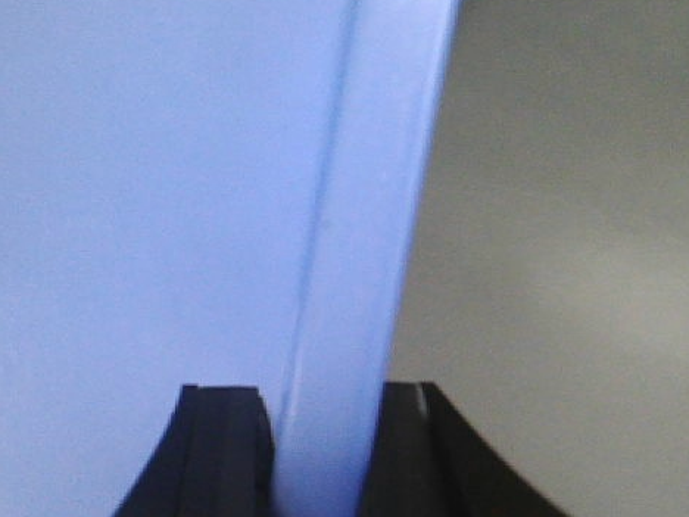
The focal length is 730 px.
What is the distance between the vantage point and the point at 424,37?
0.118m

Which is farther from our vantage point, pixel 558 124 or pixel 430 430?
pixel 558 124

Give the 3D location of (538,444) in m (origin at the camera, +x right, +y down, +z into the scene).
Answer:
(0.260, 0.250, 1.012)

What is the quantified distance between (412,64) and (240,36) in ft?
0.182

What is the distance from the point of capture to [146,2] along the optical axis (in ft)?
0.531

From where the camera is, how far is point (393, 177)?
11.8 centimetres

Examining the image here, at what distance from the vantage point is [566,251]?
3.959 ft

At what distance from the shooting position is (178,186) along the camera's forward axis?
0.167 metres

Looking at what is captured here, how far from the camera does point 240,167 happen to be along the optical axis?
164mm

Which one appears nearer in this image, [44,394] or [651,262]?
[44,394]

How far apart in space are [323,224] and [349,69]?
0.030 m

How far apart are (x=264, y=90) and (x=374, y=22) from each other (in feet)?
0.147

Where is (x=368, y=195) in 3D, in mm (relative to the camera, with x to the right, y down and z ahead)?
(4, -10, 119)

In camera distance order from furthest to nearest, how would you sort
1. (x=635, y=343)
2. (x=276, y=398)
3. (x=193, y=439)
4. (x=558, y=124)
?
(x=558, y=124)
(x=635, y=343)
(x=276, y=398)
(x=193, y=439)

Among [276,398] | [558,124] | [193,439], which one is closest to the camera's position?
[193,439]

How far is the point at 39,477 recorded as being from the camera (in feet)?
0.569

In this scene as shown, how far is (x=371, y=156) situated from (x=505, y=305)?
104.2 centimetres

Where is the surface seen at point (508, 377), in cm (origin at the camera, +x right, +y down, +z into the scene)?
(23.5, 17.1, 107.3)

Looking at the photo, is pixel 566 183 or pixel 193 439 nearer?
pixel 193 439

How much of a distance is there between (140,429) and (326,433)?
0.084 m

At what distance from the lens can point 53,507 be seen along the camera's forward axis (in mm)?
172

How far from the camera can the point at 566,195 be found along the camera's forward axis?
3.973ft

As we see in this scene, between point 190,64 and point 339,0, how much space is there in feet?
0.120
